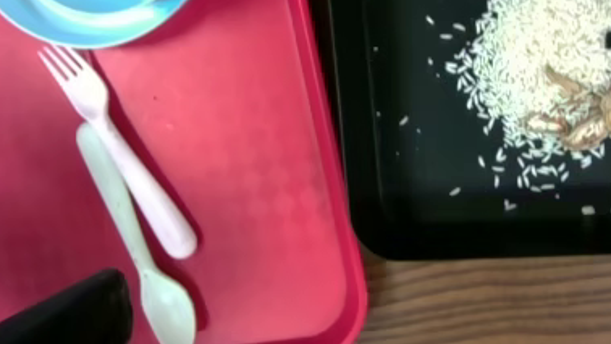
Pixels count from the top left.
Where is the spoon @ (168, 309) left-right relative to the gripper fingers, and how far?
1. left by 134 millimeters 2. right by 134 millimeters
1

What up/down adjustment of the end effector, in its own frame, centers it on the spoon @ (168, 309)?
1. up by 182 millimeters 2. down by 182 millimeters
2

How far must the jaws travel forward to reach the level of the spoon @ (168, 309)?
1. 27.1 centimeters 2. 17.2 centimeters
2

